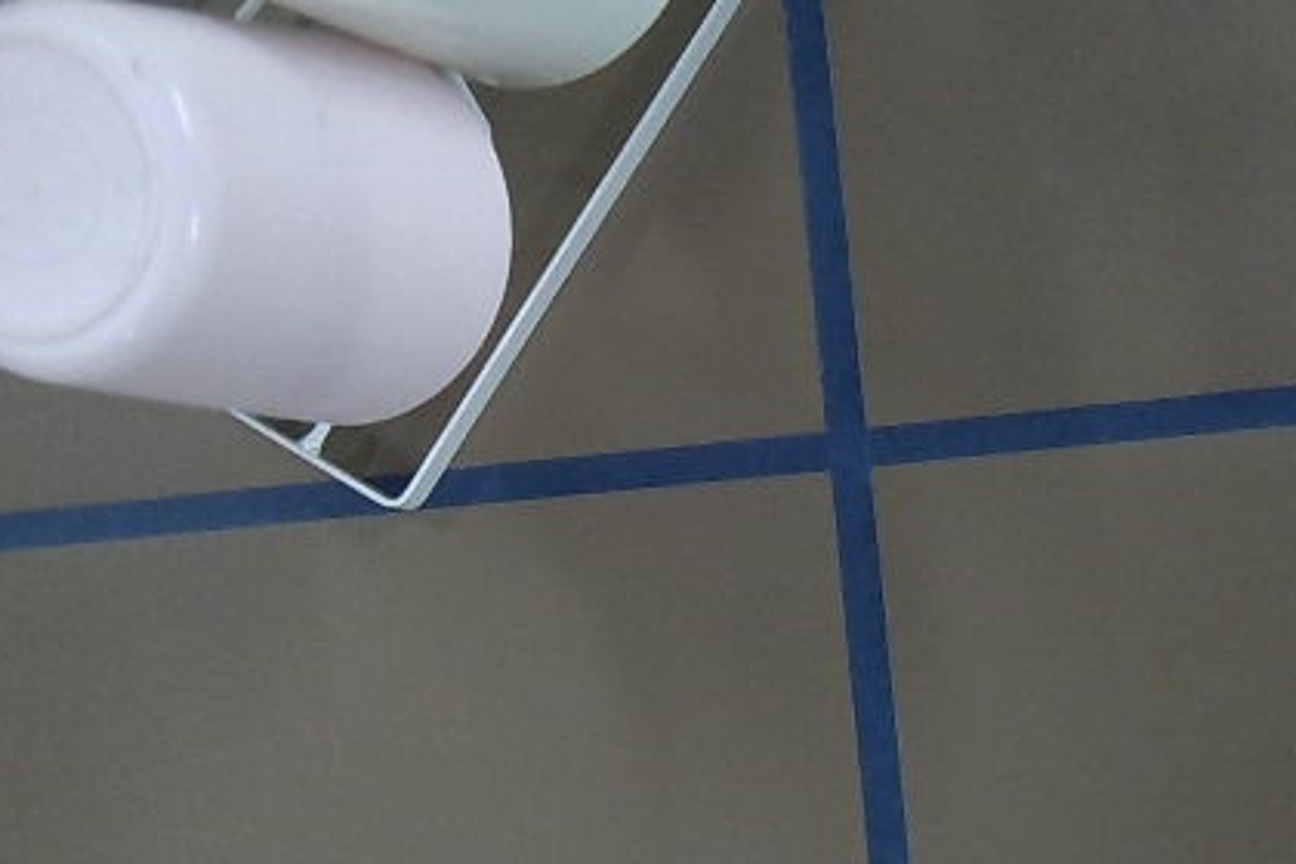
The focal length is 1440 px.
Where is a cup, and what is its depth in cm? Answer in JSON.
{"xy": [174, 205], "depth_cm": 21.0}
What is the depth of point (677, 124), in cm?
36.6
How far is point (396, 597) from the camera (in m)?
0.366
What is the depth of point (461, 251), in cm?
26.5
